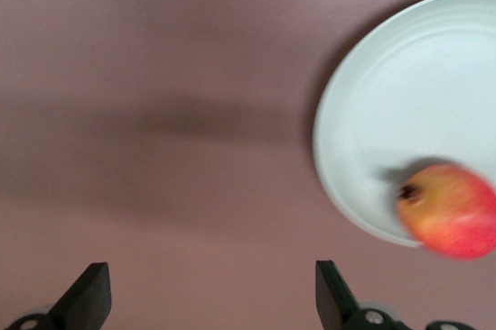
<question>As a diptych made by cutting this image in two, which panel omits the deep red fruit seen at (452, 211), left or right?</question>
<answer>left</answer>
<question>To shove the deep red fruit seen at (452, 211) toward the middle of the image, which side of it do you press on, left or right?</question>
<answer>right</answer>
